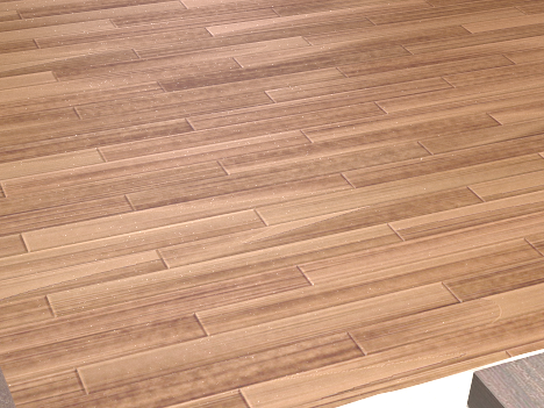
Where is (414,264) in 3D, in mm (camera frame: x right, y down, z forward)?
(333, 142, 2424)

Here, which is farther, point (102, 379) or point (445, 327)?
point (445, 327)

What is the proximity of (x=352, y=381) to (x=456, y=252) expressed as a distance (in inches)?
21.6

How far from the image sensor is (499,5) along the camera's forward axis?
12.6 ft

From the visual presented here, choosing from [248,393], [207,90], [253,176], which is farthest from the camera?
[207,90]

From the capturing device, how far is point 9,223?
2.49 m

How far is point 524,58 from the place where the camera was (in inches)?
136

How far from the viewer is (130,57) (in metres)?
3.32

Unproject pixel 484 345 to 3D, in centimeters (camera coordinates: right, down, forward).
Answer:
(45, 30, 219)

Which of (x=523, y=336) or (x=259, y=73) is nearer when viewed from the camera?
(x=523, y=336)

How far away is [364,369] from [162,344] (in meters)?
0.42

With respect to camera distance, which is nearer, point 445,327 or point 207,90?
point 445,327

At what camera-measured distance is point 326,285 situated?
7.68ft

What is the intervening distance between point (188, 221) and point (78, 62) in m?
0.98

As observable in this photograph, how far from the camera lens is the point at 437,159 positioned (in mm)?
2851

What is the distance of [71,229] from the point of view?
8.13ft

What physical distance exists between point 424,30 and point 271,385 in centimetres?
191

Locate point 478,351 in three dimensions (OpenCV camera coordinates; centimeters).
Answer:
(43, 31, 217)

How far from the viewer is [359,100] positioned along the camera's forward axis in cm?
313

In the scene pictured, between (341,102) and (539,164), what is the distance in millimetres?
620

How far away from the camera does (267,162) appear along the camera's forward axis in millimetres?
2797

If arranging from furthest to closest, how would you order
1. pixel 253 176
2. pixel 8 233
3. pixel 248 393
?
pixel 253 176
pixel 8 233
pixel 248 393

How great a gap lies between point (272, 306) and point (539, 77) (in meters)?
1.50
